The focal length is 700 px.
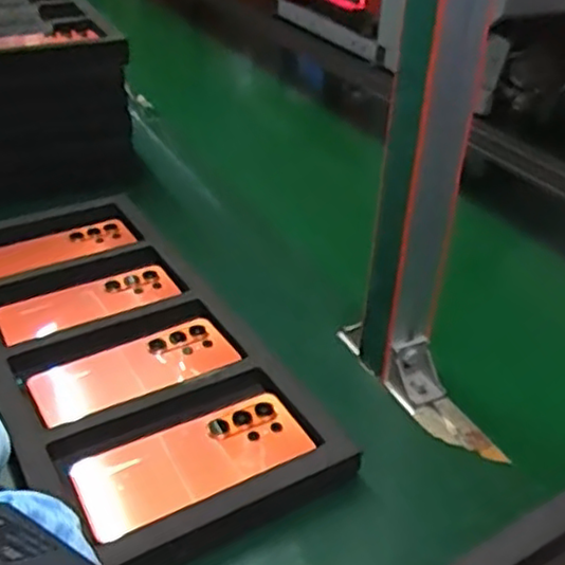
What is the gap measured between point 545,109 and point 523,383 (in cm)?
56.6

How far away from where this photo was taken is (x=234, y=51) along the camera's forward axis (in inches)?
89.32

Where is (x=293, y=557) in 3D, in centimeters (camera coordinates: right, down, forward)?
(0.7, 18.7, 48.4)

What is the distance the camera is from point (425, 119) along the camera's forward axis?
1.633 ft

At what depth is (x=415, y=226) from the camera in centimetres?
54.9

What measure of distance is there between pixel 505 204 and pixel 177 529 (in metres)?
1.085

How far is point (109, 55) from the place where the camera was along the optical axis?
0.861 metres

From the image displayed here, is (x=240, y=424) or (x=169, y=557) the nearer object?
(x=169, y=557)

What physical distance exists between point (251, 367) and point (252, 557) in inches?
6.32

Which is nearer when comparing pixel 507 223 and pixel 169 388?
pixel 169 388

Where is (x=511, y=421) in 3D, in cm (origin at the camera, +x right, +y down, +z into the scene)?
(48.5, 29.4, 150.7)

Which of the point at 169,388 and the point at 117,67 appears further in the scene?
the point at 117,67

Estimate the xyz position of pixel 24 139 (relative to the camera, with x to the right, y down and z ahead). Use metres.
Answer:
(-0.304, -0.169, 0.825)

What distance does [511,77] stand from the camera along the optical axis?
4.092ft

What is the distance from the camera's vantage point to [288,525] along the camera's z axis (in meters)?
0.508

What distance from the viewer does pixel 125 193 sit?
84.8 cm

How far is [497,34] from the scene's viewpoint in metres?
1.171

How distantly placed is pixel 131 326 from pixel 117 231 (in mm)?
187

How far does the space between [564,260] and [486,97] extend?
388 millimetres

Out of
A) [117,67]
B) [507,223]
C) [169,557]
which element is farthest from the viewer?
[507,223]

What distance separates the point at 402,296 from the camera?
59.0 cm

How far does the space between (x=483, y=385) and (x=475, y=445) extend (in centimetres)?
99.1

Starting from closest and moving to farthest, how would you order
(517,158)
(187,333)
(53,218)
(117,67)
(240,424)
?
(240,424) → (187,333) → (53,218) → (117,67) → (517,158)
